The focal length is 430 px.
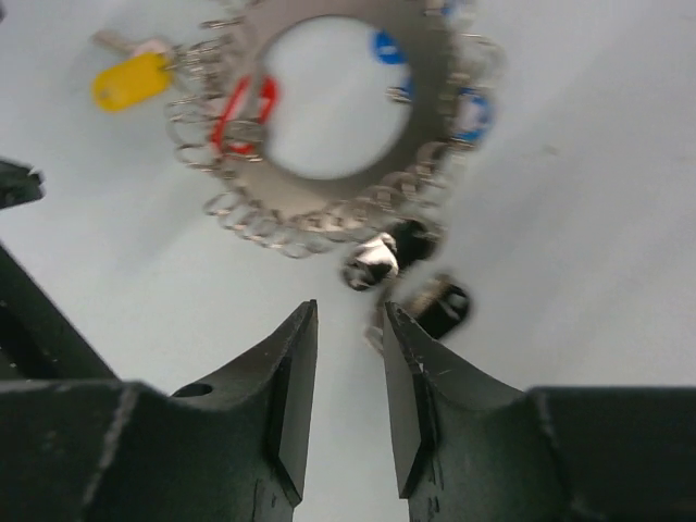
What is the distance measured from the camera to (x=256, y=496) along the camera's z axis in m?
0.067

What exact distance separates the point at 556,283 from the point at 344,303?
4.08 inches

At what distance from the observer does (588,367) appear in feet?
0.654

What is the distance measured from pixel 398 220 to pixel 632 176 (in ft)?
0.366

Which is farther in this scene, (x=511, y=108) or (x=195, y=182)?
(x=195, y=182)

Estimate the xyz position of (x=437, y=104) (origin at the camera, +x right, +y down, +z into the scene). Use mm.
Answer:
(42, -80, 212)

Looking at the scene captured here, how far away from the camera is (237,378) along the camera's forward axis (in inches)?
3.23

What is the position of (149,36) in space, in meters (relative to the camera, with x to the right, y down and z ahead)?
(-0.116, -0.130, 0.240)

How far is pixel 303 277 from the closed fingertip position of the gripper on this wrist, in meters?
0.078

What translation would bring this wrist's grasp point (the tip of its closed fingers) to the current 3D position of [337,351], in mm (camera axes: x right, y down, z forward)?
(-7, 28, 69)

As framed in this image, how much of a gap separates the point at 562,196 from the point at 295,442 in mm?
174

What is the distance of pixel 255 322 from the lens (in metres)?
0.226

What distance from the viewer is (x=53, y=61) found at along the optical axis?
0.816 feet

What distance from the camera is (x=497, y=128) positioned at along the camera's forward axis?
0.209m

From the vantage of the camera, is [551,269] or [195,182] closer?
[551,269]

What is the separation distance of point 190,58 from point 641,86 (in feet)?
0.759

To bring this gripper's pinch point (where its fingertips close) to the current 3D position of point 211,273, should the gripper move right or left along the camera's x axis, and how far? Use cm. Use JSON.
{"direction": "left", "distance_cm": 7.6}

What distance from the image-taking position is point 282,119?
22.6 cm

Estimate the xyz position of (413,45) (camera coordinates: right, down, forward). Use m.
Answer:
(0.031, -0.111, 0.215)

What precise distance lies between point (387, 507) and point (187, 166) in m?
0.208

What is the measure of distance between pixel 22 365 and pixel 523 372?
28.2 cm

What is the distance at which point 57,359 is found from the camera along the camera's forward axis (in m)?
0.249

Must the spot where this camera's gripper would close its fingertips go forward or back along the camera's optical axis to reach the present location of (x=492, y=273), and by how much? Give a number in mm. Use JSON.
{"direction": "forward", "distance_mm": 58}

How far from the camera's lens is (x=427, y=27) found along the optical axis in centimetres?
21.4

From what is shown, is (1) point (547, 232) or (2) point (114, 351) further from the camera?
(2) point (114, 351)
